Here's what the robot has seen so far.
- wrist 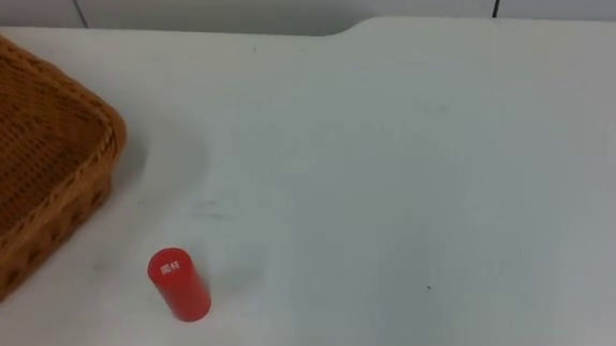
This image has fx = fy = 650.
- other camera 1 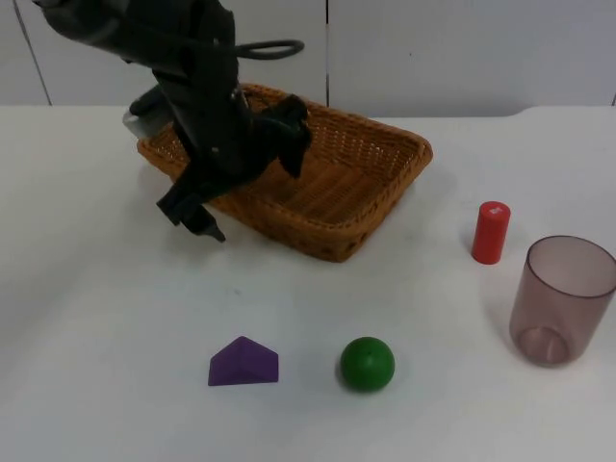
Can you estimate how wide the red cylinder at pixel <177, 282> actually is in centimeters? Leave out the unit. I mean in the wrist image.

2.7

